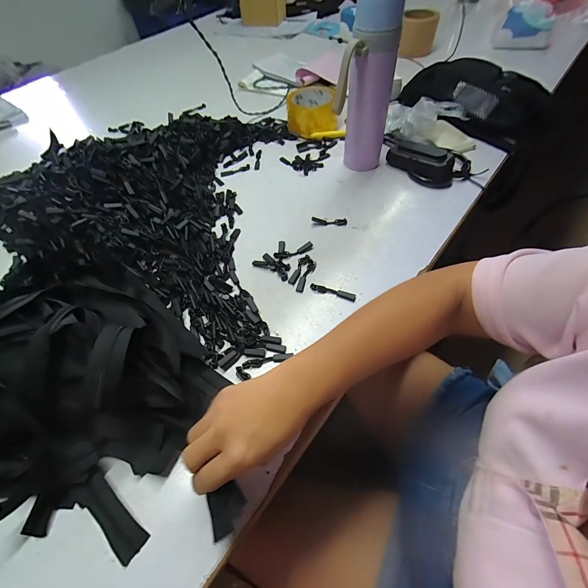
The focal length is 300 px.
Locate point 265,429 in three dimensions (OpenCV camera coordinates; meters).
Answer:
(-0.022, 0.105, 0.235)

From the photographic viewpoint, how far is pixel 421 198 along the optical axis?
494 millimetres

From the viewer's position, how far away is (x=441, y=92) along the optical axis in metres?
0.646

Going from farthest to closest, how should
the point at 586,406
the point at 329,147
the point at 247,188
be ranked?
1. the point at 329,147
2. the point at 247,188
3. the point at 586,406

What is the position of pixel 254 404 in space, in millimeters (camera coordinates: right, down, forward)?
(-32, 89, 244)

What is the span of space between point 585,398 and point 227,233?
0.433 meters

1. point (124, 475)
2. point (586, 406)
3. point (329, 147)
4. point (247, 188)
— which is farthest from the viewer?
point (329, 147)

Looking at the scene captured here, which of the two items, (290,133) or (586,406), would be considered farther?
(290,133)

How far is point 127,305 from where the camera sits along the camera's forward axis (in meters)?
0.348

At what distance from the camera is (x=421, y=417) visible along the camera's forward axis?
1.396 feet

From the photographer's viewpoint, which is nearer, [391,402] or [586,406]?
[586,406]

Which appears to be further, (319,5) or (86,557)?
(319,5)

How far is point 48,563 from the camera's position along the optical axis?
25.7 cm

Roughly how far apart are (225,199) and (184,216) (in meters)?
0.085

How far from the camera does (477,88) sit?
1.820 ft

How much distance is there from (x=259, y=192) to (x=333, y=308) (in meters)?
0.264

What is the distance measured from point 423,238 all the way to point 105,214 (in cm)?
46.0

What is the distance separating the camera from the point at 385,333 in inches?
10.64

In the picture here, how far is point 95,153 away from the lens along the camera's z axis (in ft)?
1.501

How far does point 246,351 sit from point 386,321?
164 mm

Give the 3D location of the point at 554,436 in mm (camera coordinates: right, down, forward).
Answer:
(176, 96, 205)

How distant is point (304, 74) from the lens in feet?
2.315

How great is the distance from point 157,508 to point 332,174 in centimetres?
52.3
